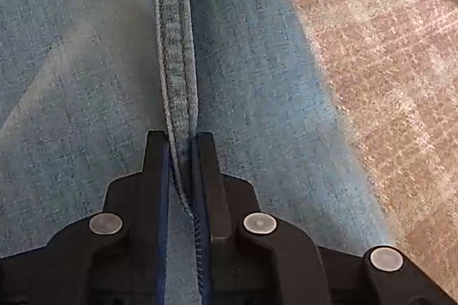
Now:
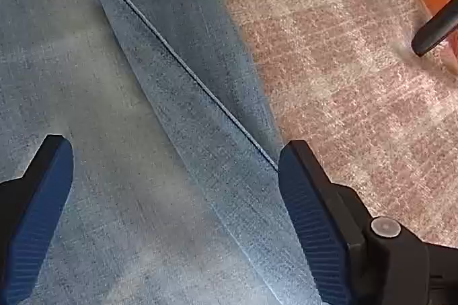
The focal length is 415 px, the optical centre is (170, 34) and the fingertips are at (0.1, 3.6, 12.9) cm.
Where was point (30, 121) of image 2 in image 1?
[54, 23]
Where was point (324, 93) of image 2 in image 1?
[362, 17]
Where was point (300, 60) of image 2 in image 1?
out of view
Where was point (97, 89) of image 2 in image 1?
out of view
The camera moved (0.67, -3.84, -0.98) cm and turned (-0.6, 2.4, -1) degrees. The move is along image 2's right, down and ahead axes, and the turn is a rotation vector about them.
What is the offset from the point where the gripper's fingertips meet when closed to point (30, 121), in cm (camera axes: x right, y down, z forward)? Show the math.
In image 1: (54, 23)
Lens distortion: significant, but it mostly cancels in the depth
With the camera's turn undone = (54, 23) rotated by (0.6, -2.4, 1) degrees = (35, 16)
Parallax in y = 16 - 121 = -105 px
Pixels from centre = 16 - 34 = -18 px
Depth = (focal length * move down - pixels from centre * move ahead) / parallax = (415 * (-3.84) - (-18) * (-0.98)) / (-105) = (-1593.6 - 17.64) / (-105) = -1611.24 / (-105) = 15.3 cm
Right of the camera ~ -5.5 cm
Down from the camera ~ 3.4 cm
From the fingertips = (right, down, depth) - fingertips = (-5.5, 3.4, 15.3) - (0.1, 3.6, 12.9) = (-5.6, -0.2, 2.4) cm
Between the fingers? no
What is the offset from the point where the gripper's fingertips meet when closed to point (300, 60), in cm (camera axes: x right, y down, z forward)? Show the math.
In image 1: out of view, so can't triangulate
Estimated depth ~ 20.0 cm
Right of the camera ~ 6.5 cm
Down from the camera ~ 1.3 cm
From the fingertips = (right, down, depth) - fingertips = (6.5, 1.3, 20.0) - (0.1, 3.6, 12.9) = (6.4, -2.3, 7.1) cm
Between the fingers? no
